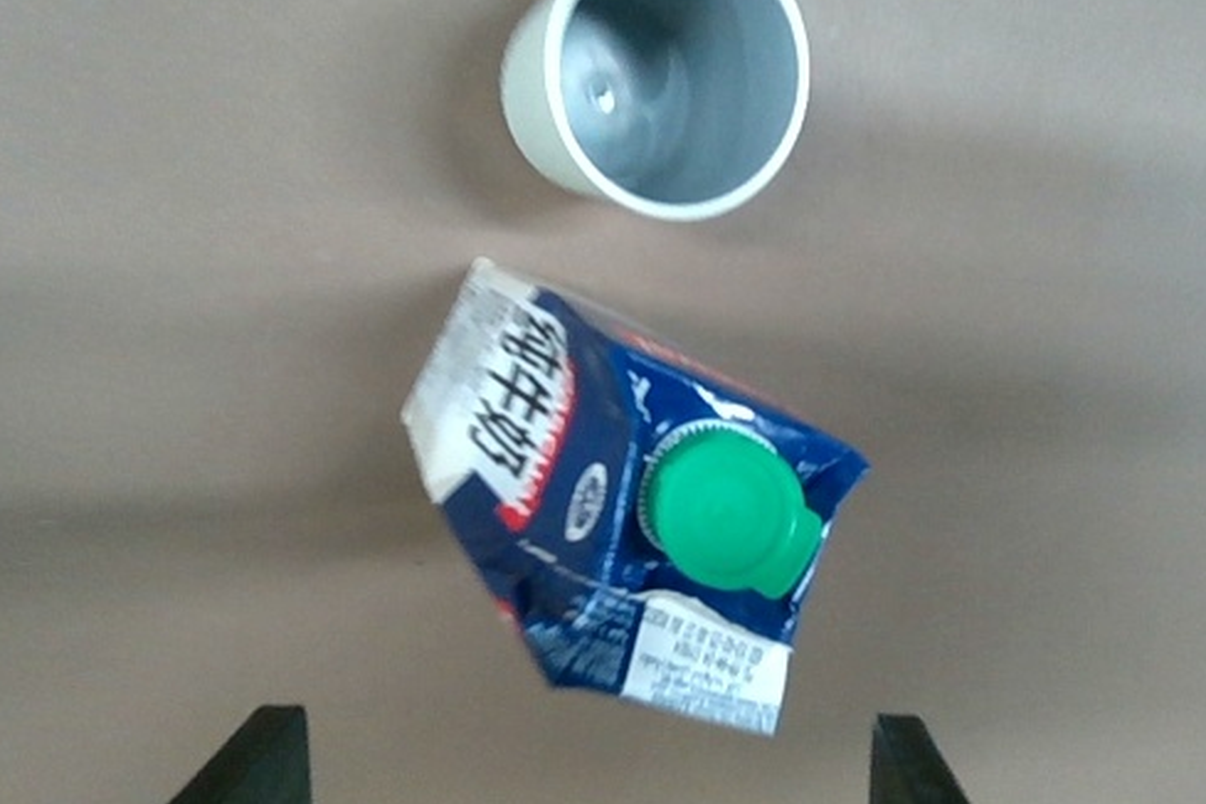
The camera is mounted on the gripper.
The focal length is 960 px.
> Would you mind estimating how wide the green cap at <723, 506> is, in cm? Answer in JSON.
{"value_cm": 3.6}
